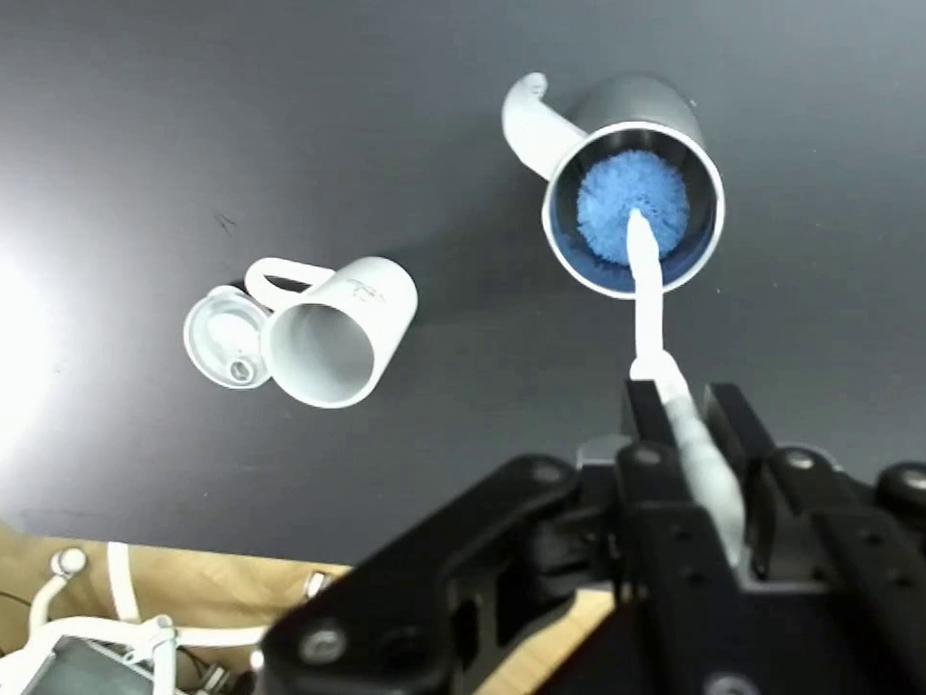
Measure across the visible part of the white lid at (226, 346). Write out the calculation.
Physical size ≈ 9.3 cm
Opposite edges: (224, 286), (228, 387)
Size in pixels = √((228 - 224)² + (387 - 286)²) = 101 px
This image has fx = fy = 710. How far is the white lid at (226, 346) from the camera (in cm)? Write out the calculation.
Depth = focal length × physical size / size in pixels = 710 × 9.3 / 101 = 65.4 cm
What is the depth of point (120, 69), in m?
0.55
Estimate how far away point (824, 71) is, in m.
0.51
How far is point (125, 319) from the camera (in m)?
0.64
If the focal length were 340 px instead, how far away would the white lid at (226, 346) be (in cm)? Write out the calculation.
Depth = focal length × physical size / size in pixels = 340 × 9.3 / 101 = 31.3 cm
